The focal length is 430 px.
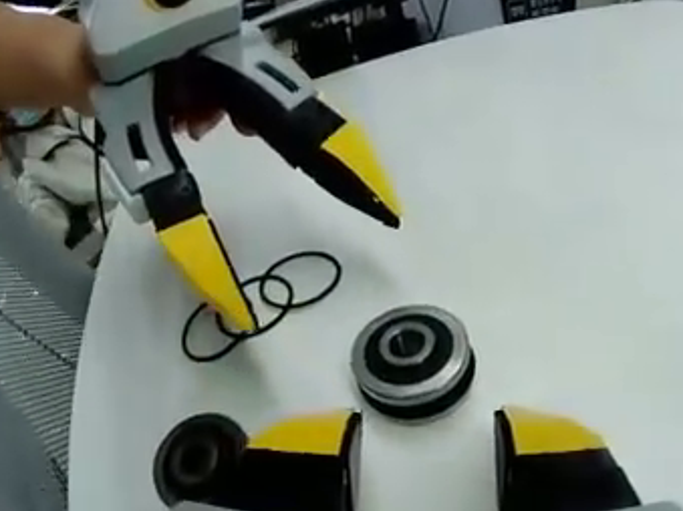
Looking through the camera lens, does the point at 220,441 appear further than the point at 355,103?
No

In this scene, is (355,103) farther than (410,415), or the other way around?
(355,103)

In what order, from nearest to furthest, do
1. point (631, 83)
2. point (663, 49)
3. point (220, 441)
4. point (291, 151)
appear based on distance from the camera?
1. point (220, 441)
2. point (291, 151)
3. point (631, 83)
4. point (663, 49)

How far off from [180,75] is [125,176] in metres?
0.069

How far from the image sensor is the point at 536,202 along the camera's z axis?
0.693ft

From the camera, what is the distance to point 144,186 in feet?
0.508

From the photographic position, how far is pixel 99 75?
0.171 metres

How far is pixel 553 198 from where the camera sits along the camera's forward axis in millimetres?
211

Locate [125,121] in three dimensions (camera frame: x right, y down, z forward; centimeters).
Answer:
(-9.6, -5.4, 16.3)

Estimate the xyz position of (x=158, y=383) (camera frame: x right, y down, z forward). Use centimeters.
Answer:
(-9.1, 6.3, 18.9)

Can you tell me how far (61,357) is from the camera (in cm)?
24.3

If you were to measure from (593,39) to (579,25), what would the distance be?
112 millimetres

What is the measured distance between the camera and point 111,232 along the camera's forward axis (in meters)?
0.354

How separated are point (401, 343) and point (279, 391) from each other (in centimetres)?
5.7

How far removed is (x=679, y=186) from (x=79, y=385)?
1.166ft

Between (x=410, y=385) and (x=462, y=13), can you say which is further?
(x=462, y=13)

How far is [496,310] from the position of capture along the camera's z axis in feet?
0.541

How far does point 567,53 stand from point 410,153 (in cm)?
29.4

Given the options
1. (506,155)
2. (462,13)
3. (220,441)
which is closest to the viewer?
(220,441)

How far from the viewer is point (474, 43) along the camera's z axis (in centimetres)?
53.6

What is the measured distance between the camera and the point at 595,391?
4.76 inches

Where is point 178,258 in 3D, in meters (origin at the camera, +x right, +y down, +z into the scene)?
(-0.060, 0.002, 0.148)

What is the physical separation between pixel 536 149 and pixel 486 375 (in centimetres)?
17.7
